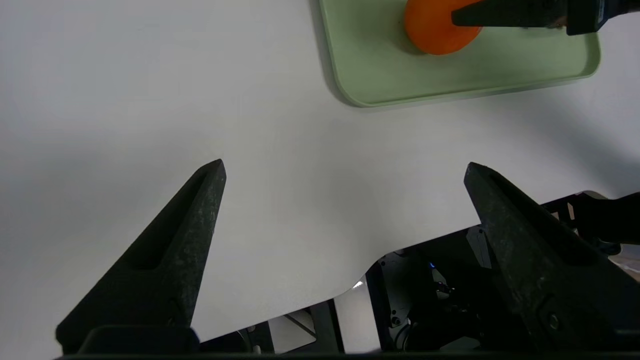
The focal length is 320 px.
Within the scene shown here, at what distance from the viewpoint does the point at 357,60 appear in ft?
1.02

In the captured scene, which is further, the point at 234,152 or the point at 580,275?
the point at 234,152

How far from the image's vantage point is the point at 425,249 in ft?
1.44

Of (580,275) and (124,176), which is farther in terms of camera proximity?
(124,176)

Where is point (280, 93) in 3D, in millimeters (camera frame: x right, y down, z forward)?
(-35, -80, 289)

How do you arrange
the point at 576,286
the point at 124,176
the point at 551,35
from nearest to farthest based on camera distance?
the point at 576,286 < the point at 124,176 < the point at 551,35

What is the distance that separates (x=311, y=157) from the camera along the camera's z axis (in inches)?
11.59

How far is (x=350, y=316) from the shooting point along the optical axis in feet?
1.30

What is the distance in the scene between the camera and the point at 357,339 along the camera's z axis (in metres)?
0.40

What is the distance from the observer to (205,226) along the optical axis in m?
0.10

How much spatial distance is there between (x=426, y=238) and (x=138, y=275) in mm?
299

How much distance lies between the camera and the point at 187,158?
10.29 inches

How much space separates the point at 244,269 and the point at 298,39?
211 millimetres

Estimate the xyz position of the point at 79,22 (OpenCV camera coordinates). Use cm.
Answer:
(-18.3, -12.2, 24.3)

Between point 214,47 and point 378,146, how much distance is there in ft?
0.57

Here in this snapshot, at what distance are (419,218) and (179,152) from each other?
0.23 m

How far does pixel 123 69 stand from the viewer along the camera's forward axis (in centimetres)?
25.0

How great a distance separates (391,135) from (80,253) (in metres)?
0.28

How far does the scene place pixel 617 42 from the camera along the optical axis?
1.453ft

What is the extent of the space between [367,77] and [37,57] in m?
0.27

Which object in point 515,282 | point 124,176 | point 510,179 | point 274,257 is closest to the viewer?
point 515,282

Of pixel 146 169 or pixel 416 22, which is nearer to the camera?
pixel 146 169

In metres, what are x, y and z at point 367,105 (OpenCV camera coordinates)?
(0.045, -0.072, 0.302)
